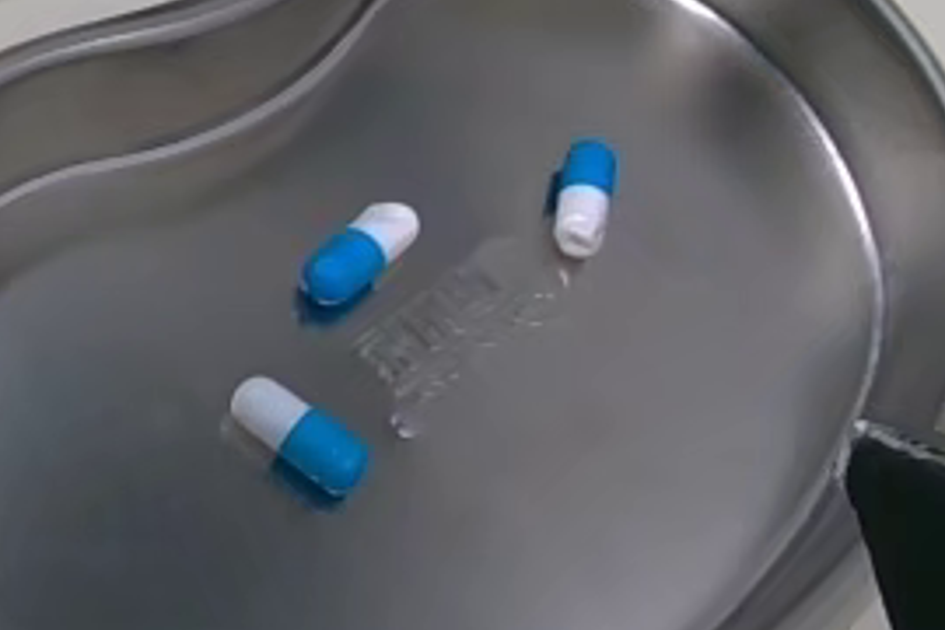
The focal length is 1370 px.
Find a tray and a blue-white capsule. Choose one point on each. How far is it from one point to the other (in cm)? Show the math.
Tray: at (582, 558), depth ≈ 18.1 cm
Blue-white capsule: at (309, 442), depth ≈ 17.4 cm
Offset in the image plane ≈ 3.9 cm
Depth offset = 18.1 − 17.4 = 0.7 cm
Total distance = √(offset in the image plane² + depth offset²) = √(3.9² + 0.7²) = 4.0 cm
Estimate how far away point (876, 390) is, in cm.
19.8
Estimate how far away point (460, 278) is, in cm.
19.7
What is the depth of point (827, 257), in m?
0.211
